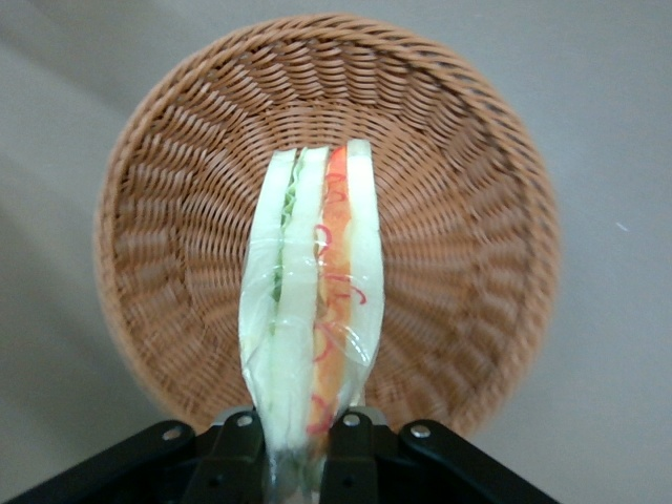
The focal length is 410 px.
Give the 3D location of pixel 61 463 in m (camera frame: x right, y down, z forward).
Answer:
(-0.246, 0.183, 0.360)

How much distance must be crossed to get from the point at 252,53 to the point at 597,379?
329 mm

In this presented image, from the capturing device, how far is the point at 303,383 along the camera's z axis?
0.433 ft

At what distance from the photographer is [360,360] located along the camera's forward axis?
5.55 inches

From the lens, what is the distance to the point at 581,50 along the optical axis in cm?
26.9

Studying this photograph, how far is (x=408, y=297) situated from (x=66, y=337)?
0.287 metres

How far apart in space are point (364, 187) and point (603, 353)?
23.8 centimetres

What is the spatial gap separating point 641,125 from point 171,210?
0.330m

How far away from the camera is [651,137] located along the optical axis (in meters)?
0.272

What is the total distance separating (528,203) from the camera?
23.3cm

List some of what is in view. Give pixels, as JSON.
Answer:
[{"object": "clear-wrapped triangular white-bread sandwich", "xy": [313, 314]}]

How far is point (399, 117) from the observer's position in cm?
27.5

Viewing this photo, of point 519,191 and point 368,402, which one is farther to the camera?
point 368,402

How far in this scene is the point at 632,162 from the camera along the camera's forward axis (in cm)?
27.5

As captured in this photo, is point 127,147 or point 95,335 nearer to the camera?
point 127,147

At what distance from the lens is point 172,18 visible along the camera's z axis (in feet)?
0.963

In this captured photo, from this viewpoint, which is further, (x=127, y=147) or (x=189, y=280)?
(x=189, y=280)

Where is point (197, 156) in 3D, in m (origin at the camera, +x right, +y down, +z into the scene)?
(-0.100, -0.072, 0.289)
